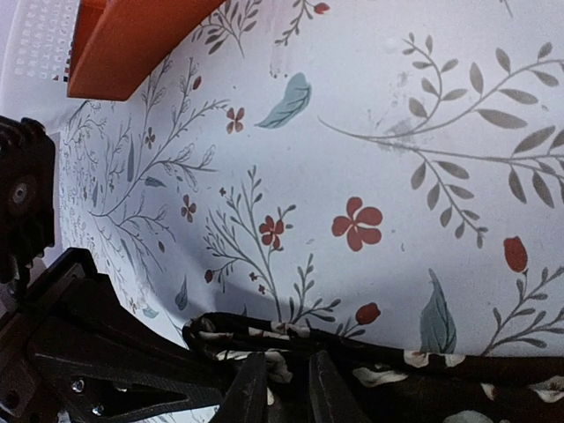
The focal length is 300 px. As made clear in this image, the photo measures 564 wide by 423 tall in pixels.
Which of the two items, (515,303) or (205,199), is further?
(205,199)

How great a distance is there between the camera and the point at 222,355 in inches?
4.29

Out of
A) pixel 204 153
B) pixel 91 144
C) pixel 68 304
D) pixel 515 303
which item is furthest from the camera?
pixel 91 144

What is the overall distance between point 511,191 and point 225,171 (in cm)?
10.8

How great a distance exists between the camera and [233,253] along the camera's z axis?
0.425 ft

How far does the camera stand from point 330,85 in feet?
0.304

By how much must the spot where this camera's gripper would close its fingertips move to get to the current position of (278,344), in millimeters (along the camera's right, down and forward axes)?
(-3, -2, 12)

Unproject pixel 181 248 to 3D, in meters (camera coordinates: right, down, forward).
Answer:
(-0.056, 0.021, 0.158)

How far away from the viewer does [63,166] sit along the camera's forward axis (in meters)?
0.407

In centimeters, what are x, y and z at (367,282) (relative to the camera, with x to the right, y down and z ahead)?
(2.6, 2.3, 9.0)

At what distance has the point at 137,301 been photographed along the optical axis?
0.215 metres

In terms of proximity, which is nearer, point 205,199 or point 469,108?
point 469,108

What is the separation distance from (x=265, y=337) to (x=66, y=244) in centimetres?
49.6

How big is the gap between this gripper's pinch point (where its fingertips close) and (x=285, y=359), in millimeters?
6

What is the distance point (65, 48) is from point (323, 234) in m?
0.323

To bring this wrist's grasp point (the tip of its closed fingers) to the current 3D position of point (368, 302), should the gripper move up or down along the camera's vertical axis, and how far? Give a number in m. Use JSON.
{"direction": "up", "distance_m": 0.023}

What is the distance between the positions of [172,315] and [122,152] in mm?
130

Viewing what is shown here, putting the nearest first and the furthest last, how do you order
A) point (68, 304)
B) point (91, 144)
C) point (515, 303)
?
1. point (515, 303)
2. point (68, 304)
3. point (91, 144)

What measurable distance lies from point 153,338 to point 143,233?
0.102m

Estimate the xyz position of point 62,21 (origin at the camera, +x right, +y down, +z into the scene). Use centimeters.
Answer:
(-23.0, -19.6, 21.1)

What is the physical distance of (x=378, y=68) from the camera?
0.266 feet

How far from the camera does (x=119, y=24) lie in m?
0.116

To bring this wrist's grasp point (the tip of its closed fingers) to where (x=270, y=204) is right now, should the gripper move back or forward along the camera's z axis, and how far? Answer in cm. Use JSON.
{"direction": "forward", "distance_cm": 2.0}

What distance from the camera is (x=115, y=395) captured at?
111 millimetres

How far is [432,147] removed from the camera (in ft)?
0.243

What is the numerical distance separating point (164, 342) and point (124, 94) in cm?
17.7

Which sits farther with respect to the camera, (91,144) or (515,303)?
(91,144)
